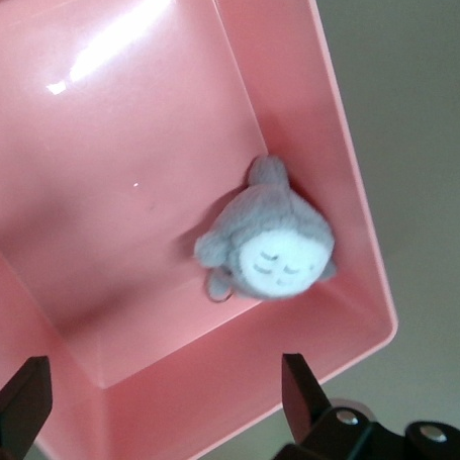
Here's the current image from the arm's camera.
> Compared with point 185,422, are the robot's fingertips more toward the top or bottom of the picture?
Top.
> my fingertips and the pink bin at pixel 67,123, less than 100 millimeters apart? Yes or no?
No.
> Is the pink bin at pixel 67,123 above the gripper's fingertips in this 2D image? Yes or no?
Yes.
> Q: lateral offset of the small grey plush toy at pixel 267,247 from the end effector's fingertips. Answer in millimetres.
62 millimeters to the right.
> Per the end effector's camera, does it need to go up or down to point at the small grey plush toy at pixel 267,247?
Up.
